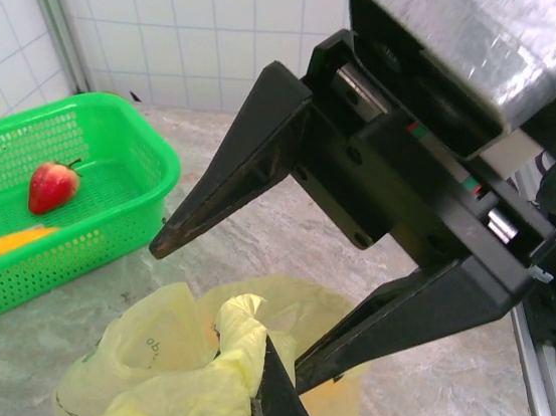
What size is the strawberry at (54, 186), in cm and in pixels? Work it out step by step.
Actual size ≈ 6.0 cm
Endpoints: (29, 185), (78, 187)
Size in pixels = √((78 − 29)² + (187 − 185)²) = 49 px
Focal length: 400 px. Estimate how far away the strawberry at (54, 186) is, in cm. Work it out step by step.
Distance from the camera = focal length × actual size / size in pixels = 400 × 6.0 / 49 = 49.0 cm
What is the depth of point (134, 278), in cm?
44.4
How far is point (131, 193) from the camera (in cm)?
53.8
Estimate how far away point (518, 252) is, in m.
0.125
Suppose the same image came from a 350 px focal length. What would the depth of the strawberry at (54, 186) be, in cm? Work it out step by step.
Distance from the camera = focal length × actual size / size in pixels = 350 × 6.0 / 49 = 42.9 cm
